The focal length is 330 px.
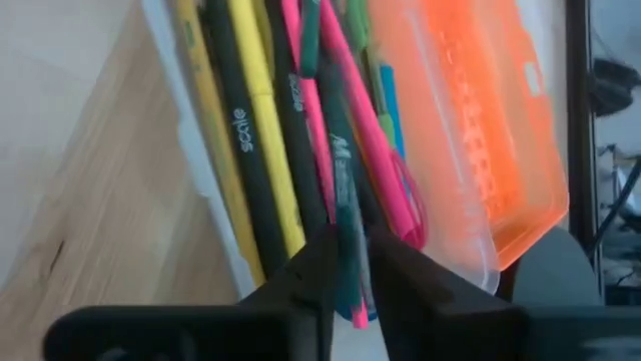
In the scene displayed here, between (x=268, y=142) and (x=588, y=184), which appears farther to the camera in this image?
(x=588, y=184)

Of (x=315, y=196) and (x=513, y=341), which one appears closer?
(x=513, y=341)

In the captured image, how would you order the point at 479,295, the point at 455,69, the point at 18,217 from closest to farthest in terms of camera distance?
the point at 479,295 < the point at 18,217 < the point at 455,69

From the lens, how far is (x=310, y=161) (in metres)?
0.144

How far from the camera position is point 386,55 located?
18.6 centimetres

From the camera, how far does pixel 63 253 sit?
0.362 ft

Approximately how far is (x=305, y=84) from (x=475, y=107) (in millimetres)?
169

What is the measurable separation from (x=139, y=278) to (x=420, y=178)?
0.499 ft

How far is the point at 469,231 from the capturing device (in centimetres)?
18.4

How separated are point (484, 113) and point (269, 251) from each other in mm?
218

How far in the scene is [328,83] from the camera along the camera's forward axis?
154 mm

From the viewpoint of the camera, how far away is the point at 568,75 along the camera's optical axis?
37.8 centimetres

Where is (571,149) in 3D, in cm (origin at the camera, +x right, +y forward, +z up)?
(27.1, 35.1, 3.6)

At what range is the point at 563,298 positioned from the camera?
249 mm

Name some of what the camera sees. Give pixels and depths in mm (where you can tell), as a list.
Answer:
- pens [266, 138]: 135 mm
- teal crayon [345, 216]

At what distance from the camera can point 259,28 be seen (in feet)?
0.476

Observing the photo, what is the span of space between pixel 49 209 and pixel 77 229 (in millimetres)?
11

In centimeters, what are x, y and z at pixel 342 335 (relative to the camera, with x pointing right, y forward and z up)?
(1.0, 15.1, -7.1)
